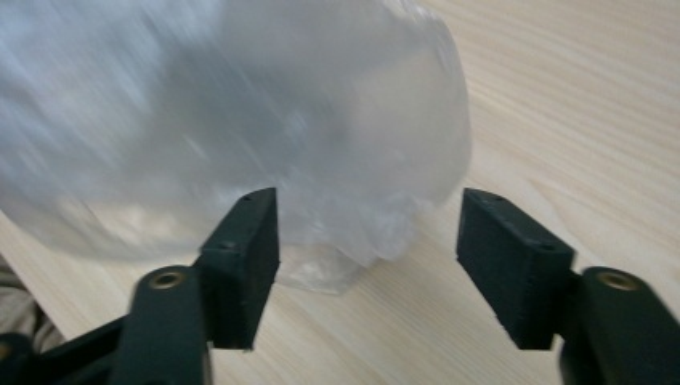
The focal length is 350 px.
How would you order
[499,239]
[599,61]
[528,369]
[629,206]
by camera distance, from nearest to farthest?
[499,239]
[528,369]
[629,206]
[599,61]

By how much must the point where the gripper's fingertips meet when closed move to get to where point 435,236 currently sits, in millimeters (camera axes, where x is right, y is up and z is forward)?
(49, -20, 99)

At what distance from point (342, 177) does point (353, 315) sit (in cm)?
8.4

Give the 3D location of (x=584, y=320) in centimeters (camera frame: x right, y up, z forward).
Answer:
(4.3, -2.3, 6.1)

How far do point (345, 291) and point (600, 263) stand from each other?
0.476 feet

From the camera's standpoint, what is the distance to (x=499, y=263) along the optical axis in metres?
0.08

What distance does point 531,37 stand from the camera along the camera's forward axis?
0.26 meters

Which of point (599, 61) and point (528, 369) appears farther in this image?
point (599, 61)

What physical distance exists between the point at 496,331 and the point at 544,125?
0.14 metres

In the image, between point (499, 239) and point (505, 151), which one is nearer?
point (499, 239)

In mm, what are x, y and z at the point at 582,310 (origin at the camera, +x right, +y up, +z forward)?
(44, -21, 63)

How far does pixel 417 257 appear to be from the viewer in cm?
20.8

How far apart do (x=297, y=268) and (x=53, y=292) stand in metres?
0.16

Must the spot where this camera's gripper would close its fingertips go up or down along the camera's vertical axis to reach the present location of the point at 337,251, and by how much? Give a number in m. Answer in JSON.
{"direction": "down", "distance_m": 0.030}

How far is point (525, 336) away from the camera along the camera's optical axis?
0.242 ft

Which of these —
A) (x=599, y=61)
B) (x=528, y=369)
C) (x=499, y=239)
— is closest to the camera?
(x=499, y=239)

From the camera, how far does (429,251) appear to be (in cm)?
20.9

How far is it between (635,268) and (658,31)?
175 mm

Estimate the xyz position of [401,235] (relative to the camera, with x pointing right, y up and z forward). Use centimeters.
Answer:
(3.8, -2.6, 21.3)

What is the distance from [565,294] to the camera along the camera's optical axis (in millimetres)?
71

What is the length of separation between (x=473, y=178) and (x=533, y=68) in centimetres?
9.8

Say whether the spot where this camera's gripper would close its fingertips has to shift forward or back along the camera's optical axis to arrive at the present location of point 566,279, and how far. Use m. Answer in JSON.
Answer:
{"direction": "back", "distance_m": 0.043}

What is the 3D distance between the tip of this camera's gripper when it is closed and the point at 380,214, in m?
0.11

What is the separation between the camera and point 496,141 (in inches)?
9.02

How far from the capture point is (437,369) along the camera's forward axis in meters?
0.19

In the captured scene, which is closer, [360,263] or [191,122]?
[360,263]

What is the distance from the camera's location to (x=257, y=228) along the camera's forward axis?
0.260 feet
